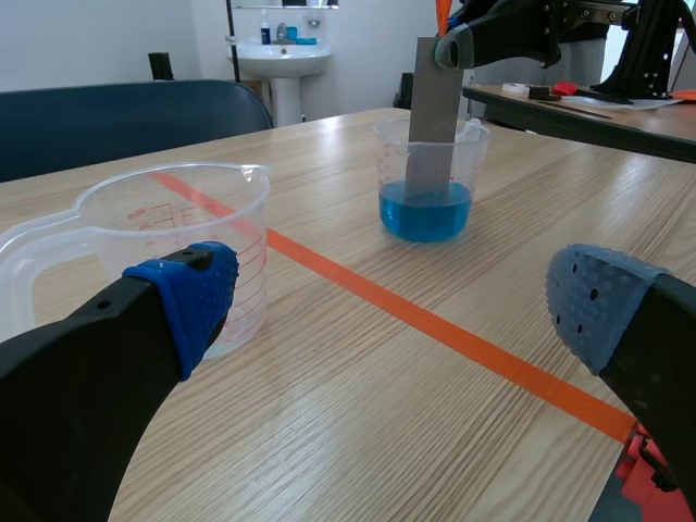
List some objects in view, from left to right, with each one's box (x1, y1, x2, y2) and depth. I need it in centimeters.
- dark blue chair: [0, 80, 272, 182]; 55.1 cm
- clear plastic measuring jug: [0, 163, 270, 358]; 23.5 cm
- orange tape strip: [153, 174, 636, 444]; 20.7 cm
- white pedestal sink: [237, 40, 331, 126]; 216.6 cm
- soap bottle: [261, 9, 271, 45]; 230.8 cm
- clear plastic beaker: [375, 116, 490, 243]; 33.1 cm
- red plastic object: [551, 80, 577, 96]; 100.5 cm
- red plastic object: [617, 425, 695, 522]; 17.9 cm

